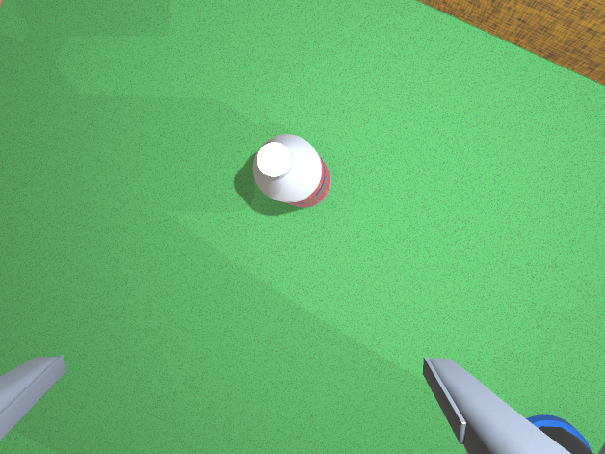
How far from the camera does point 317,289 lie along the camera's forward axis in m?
0.637

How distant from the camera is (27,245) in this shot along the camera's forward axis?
69.1cm

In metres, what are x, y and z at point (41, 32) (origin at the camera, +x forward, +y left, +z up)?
(0.690, 0.351, 0.262)

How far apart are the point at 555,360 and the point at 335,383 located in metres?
0.260

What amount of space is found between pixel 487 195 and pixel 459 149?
0.210 ft

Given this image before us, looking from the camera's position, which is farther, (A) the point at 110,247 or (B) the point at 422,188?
(A) the point at 110,247

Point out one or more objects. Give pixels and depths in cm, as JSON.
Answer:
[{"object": "bottle", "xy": [292, 173], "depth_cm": 46.3}]

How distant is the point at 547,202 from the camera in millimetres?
601

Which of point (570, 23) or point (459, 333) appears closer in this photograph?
point (459, 333)

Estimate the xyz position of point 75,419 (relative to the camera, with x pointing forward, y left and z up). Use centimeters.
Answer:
(68.1, 30.2, -25.7)

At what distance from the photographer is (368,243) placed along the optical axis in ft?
2.063

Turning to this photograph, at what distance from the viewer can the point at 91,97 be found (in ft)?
2.230

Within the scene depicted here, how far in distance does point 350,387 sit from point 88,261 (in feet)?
1.243

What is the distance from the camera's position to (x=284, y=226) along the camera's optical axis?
0.643 meters

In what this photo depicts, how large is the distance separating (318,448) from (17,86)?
62.1 centimetres

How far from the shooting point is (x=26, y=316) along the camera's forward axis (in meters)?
0.691

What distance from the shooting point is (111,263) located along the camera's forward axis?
2.214 ft

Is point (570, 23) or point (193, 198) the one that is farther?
point (570, 23)
